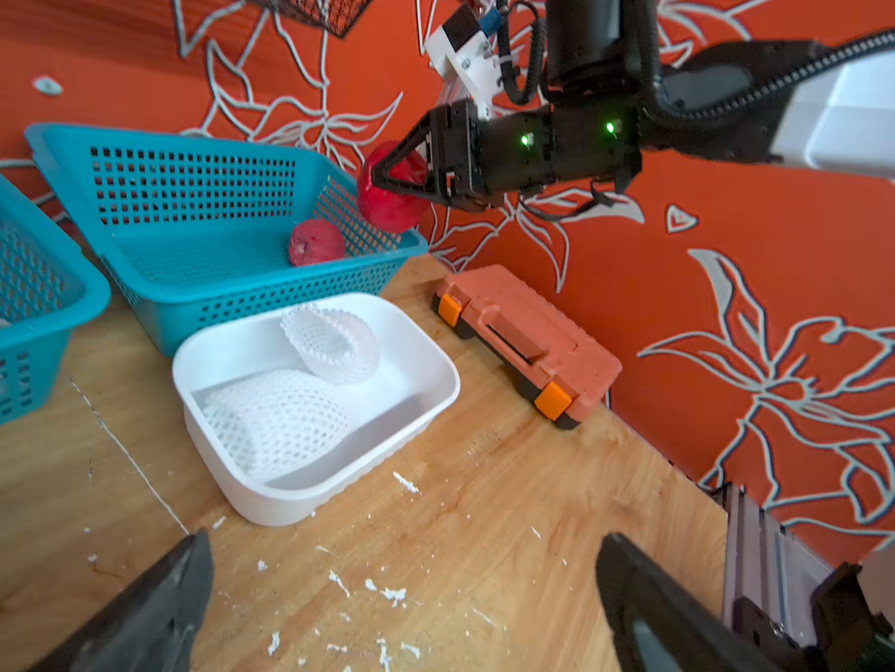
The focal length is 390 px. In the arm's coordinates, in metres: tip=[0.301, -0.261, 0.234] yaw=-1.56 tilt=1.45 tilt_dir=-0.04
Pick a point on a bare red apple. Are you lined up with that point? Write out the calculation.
Bare red apple: at (388, 199)
Going straight down, the gripper lands: below the picture
Gap right in the picture ≈ -0.013 m
Gap up in the picture ≈ 0.301 m
Picture right, in the arm's axes = (cos(yaw), sin(yaw)) = (cos(-1.56), sin(-1.56)) = (0.011, -1.000)
Picture up, in the arm's axes = (-sin(yaw), cos(yaw)) = (1.000, 0.011)
Move = gap right · picture right + gap up · picture up = -0.013 · (0.011, -1.000) + 0.301 · (1.000, 0.011) = (0.301, 0.016) m
Target = tip + move = (0.301, -0.261) + (0.301, 0.016) = (0.602, -0.245) m
Length of the move = √(0.301² + 0.016²) = 0.301 m
Lined up (within 0.02 m)? 0.301 ≥ 0.02, so no
